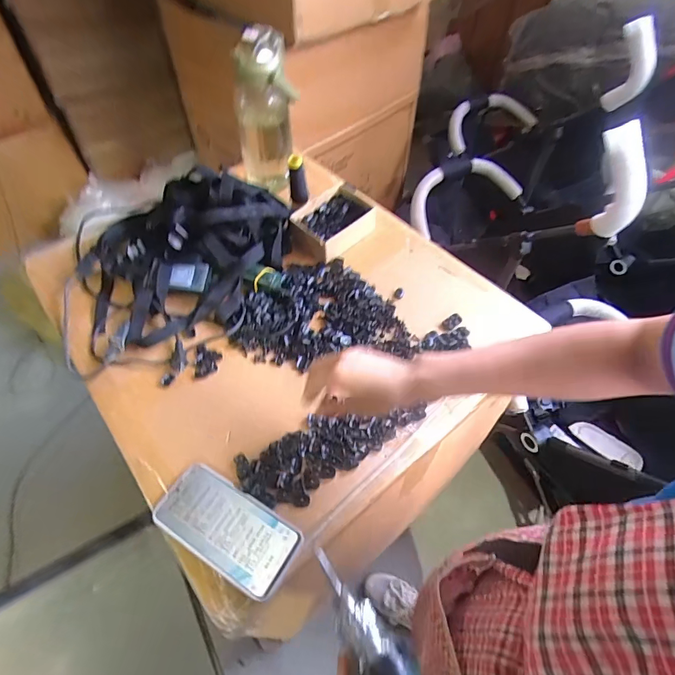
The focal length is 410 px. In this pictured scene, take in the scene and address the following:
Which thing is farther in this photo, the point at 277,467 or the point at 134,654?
the point at 134,654

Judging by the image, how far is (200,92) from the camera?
4.183 ft

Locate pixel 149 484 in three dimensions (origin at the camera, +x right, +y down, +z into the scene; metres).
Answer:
(-0.228, 0.178, 0.501)

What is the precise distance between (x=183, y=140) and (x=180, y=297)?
139.3 cm

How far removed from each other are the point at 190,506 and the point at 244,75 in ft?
2.100

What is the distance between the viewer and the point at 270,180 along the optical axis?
32.72 inches

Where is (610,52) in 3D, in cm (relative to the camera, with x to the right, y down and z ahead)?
(92.0, -96.2, 138.8)

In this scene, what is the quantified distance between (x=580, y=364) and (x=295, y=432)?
0.334m

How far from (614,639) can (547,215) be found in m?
1.397

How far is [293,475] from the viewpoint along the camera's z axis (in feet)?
1.633

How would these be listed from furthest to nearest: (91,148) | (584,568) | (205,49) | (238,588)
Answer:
(91,148)
(205,49)
(238,588)
(584,568)

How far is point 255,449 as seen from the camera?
531 millimetres

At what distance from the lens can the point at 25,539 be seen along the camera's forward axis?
4.751 ft

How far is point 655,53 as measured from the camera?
109.8cm

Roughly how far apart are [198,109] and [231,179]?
92.0 cm

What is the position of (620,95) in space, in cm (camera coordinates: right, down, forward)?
(75.3, -64.5, 109.4)

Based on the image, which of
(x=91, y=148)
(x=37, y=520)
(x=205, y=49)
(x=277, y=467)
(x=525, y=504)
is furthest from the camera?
(x=91, y=148)

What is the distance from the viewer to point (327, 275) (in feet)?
2.319

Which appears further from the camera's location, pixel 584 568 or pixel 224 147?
pixel 224 147

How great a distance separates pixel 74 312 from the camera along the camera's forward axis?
644 mm

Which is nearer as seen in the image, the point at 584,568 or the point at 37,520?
the point at 584,568

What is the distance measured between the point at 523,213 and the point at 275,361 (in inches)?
45.58

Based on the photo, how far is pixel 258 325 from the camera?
63.7 cm
